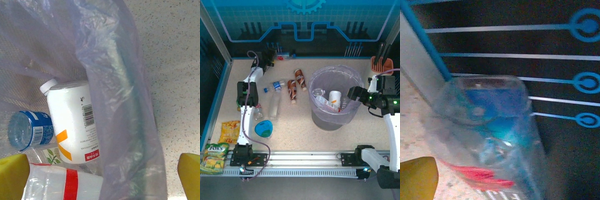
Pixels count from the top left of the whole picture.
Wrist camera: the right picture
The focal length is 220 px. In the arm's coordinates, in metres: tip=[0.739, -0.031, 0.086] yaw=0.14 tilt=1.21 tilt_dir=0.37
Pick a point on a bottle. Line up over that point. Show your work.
Bottle: pixel (493, 140)
Spot straight below the gripper: (442, 150)
Gap right in the picture ≈ 0.012 m
Gap up in the picture ≈ 0.004 m
Picture right, in the arm's axes = (cos(yaw), sin(yaw)) = (cos(0.14), sin(0.14)) = (0.990, 0.140)
Picture up, in the arm's axes = (-sin(yaw), cos(yaw)) = (-0.140, 0.990)
Move = gap right · picture right + gap up · picture up = 0.012 · (0.990, 0.140) + 0.004 · (-0.140, 0.990) = (0.011, 0.006) m
Target = tip + move = (0.739, -0.031) + (0.011, 0.006) = (0.750, -0.025) m
Length of the move = √(0.011² + 0.006²) = 0.013 m
Lined up before moving (within 0.02 m)? 0.013 < 0.02, so yes
